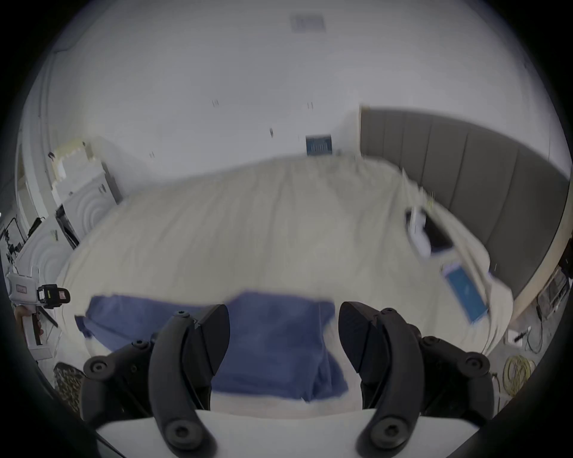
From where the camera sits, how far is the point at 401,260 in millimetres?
300

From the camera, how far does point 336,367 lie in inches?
7.03

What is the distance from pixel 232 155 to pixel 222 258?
0.93 metres

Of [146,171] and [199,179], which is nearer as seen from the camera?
[199,179]

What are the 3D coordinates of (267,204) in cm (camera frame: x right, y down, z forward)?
(-6.2, -8.2, 54.3)

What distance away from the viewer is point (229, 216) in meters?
0.51

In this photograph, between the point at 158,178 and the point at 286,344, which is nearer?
the point at 286,344

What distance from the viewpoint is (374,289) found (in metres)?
0.27

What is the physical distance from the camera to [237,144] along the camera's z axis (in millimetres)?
1027

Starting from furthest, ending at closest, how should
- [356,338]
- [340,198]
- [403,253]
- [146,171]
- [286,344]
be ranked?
[146,171] → [340,198] → [403,253] → [286,344] → [356,338]

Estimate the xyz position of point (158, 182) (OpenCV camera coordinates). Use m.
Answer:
(-1.077, -0.397, 1.126)

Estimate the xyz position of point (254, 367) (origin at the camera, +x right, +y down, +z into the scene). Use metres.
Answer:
(-0.047, 0.198, 0.187)

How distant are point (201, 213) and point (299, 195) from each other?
0.35m

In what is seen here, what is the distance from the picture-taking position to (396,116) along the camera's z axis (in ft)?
1.66

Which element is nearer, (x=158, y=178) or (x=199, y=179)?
(x=199, y=179)

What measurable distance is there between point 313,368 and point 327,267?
189 millimetres

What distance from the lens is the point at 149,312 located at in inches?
10.06

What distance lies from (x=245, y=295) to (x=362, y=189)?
1.578 feet

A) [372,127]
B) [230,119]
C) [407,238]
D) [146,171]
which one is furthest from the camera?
[146,171]

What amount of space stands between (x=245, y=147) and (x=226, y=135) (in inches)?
6.34

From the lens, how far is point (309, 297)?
0.917 feet

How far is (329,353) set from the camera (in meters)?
0.20

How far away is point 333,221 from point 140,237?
0.67m
